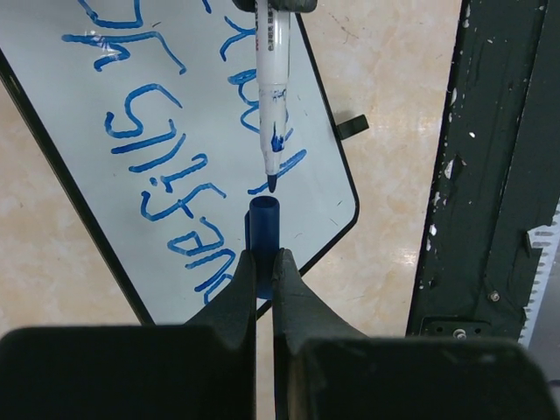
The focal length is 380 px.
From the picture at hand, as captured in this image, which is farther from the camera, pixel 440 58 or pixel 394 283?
pixel 394 283

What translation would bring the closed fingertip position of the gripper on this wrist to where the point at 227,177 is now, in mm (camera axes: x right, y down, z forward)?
(-29, -40, 92)

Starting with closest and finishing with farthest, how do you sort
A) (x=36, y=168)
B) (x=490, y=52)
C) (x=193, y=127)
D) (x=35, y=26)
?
1. (x=35, y=26)
2. (x=193, y=127)
3. (x=490, y=52)
4. (x=36, y=168)

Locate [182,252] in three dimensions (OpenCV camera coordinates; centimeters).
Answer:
(-5.7, 2.5, 21.8)

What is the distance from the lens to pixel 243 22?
252mm

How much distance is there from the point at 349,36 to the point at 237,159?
160 millimetres

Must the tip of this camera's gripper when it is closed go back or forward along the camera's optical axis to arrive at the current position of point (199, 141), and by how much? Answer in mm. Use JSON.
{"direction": "forward", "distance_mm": 78}

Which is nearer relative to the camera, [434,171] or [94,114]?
[94,114]

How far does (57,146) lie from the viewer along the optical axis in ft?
0.57

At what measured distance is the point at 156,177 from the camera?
207mm

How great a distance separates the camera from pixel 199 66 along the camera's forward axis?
0.23m

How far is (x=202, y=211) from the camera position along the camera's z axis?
22.8 centimetres

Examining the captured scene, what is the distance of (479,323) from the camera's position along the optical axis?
0.40 meters

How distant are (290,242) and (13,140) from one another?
0.28 metres

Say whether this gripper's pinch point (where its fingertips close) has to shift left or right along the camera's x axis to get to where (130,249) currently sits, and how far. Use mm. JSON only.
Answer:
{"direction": "left", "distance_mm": 74}

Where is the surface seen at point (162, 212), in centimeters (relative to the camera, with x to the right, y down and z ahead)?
(-6.6, 0.1, 20.9)

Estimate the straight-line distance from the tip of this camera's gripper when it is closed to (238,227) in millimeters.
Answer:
100

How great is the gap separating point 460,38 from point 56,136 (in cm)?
31.7

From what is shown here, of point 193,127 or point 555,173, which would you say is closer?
point 193,127

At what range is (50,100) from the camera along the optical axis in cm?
17.1

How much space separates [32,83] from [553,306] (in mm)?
483

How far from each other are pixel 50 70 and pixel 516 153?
0.37m

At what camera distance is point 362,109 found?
0.34 metres

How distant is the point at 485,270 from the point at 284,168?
24.7 cm

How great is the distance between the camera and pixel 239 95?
0.25 meters

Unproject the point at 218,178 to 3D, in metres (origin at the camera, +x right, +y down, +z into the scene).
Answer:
(-0.039, -0.019, 0.236)

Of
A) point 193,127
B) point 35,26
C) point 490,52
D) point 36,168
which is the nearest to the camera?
point 35,26
